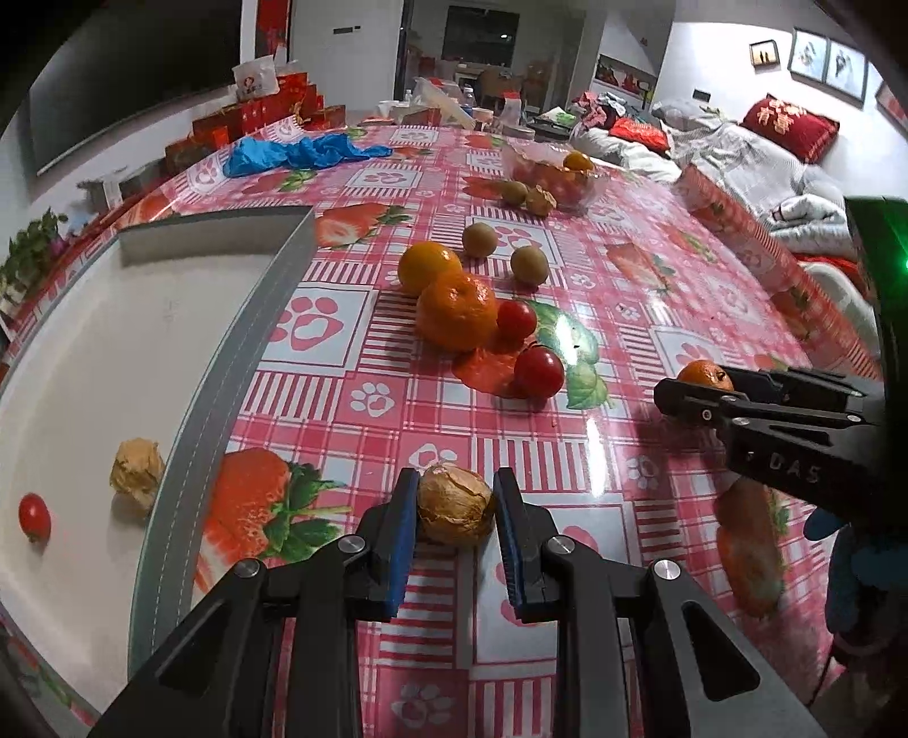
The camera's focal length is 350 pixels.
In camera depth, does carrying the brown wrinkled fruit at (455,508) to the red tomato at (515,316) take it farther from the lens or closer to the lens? farther
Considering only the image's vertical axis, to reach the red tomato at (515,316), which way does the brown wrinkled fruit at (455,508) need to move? up
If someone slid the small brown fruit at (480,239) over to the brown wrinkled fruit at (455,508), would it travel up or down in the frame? down
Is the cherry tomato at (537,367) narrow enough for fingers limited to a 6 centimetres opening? yep
